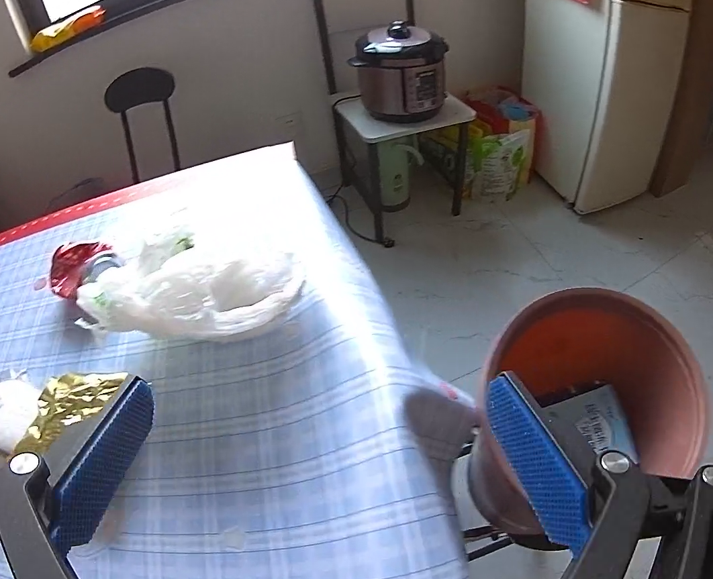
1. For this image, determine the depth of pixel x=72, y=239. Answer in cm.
51.9
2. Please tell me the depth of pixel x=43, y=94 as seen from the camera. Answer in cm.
95.9
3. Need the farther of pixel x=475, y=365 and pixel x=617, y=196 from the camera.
pixel x=617, y=196
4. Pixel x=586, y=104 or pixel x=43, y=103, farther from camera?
pixel x=586, y=104
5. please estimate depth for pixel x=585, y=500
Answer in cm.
6.5
